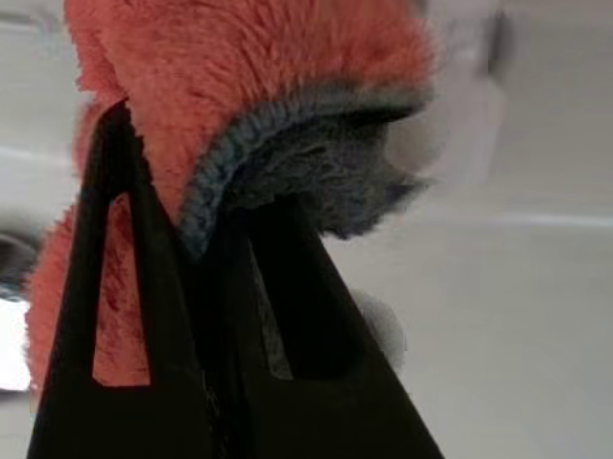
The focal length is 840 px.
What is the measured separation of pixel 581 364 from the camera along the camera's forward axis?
0.32 meters

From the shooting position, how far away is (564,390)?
31.9 cm

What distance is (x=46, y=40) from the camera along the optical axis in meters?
0.25

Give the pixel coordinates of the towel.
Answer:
(229, 12)

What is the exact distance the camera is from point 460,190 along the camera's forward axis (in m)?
0.30

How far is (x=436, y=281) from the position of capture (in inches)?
12.72

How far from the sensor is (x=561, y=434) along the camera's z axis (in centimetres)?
32.0

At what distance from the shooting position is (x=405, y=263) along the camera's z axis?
0.32 meters

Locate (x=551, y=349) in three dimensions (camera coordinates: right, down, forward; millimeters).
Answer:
(81, 40, 318)

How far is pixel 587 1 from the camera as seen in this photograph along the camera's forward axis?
0.676 feet
